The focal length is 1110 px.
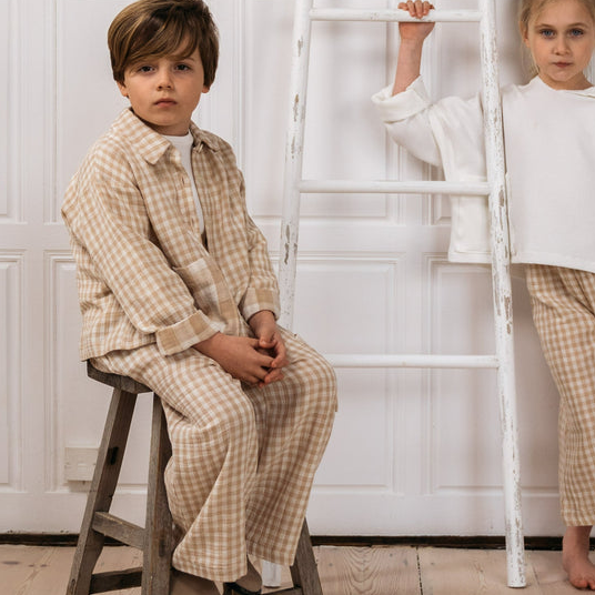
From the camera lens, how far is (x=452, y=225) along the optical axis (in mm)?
2339

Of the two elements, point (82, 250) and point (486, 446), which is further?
point (486, 446)

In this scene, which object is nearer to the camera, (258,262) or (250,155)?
(258,262)

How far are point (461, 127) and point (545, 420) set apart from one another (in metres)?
0.68

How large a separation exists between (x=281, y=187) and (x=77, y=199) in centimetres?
62

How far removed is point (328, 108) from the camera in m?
2.41

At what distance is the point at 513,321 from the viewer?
2.43 m

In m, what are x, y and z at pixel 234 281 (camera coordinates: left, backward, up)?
(0.11, -1.99, 0.03)

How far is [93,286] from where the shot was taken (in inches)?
75.3

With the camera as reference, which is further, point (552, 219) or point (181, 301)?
point (552, 219)

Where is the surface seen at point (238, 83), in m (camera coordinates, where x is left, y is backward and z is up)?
(0.13, -2.40, 0.46)

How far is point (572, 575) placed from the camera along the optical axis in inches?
88.7

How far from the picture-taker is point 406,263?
244 centimetres

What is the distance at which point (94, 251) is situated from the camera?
1.87 meters

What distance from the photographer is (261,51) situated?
240cm

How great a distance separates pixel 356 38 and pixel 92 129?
0.61 meters

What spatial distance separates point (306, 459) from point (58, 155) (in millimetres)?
953

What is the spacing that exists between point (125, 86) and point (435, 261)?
2.71ft

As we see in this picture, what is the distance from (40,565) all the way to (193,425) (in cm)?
80

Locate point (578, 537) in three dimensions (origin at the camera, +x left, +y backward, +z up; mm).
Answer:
(-582, -2292, -497)

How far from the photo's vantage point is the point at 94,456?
2.47 metres
